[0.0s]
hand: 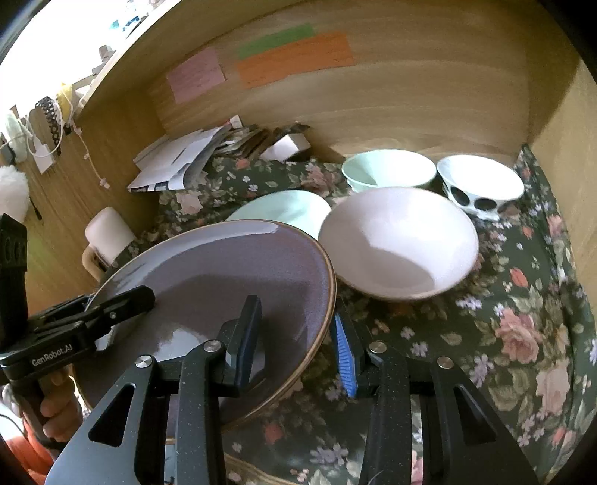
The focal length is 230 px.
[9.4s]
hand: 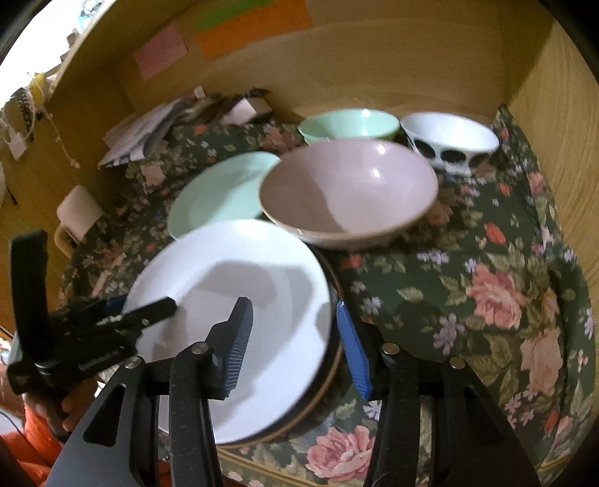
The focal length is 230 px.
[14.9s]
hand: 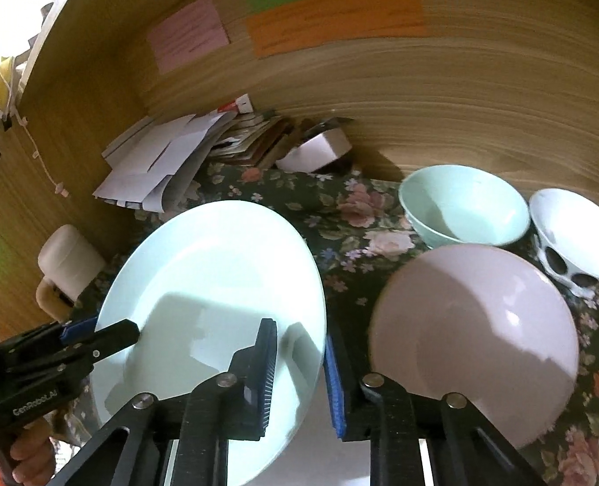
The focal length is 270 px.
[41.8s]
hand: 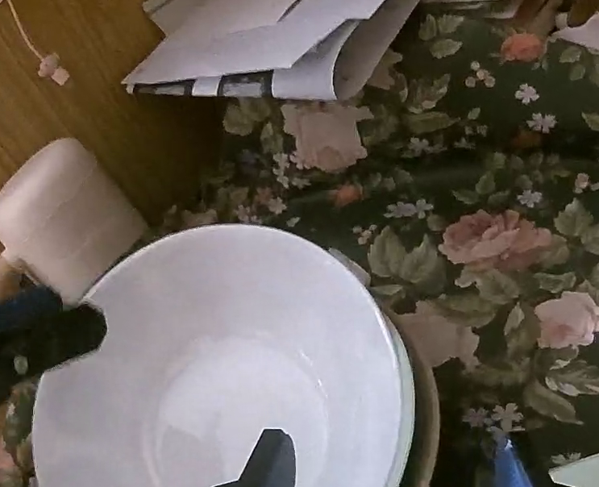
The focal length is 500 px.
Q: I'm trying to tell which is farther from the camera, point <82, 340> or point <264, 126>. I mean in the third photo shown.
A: Of the pair point <82, 340> and point <264, 126>, the one farther out is point <264, 126>.
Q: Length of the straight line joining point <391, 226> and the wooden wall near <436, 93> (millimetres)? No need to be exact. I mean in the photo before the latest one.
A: Measured in 3D, the distance from point <391, 226> to the wooden wall near <436, 93> is 167 mm.
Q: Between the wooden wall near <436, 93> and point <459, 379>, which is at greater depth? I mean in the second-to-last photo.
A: Of the wooden wall near <436, 93> and point <459, 379>, the one farther from the camera is the wooden wall near <436, 93>.
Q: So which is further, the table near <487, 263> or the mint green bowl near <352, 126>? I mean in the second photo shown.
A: Between the table near <487, 263> and the mint green bowl near <352, 126>, the more distant from the lens is the mint green bowl.
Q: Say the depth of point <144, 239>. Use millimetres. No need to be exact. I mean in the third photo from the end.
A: The depth at point <144, 239> is 311 mm.
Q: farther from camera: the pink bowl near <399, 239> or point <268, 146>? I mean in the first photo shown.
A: Between the pink bowl near <399, 239> and point <268, 146>, the greater distance from the camera belongs to point <268, 146>.
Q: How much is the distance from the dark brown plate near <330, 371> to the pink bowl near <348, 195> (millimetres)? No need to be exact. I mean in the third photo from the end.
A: distance from the dark brown plate near <330, 371> to the pink bowl near <348, 195> is roughly 177 mm
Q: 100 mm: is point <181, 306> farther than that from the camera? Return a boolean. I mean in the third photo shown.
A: True
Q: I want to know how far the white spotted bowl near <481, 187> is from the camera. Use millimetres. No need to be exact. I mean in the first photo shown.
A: The distance between the camera and the white spotted bowl near <481, 187> comes out to 269 mm.
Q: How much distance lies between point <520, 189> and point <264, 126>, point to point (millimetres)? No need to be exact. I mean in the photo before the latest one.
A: Going straight from point <520, 189> to point <264, 126> covers 335 mm.
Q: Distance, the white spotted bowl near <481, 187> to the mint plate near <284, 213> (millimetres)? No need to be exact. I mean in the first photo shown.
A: The segment joining the white spotted bowl near <481, 187> and the mint plate near <284, 213> has a length of 335 mm.
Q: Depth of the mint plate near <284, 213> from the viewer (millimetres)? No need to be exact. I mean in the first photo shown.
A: The estimated depth of the mint plate near <284, 213> from the camera is 361 mm.
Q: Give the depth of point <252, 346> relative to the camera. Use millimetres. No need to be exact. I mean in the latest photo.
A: Judging by eye, point <252, 346> is 194 mm from the camera.
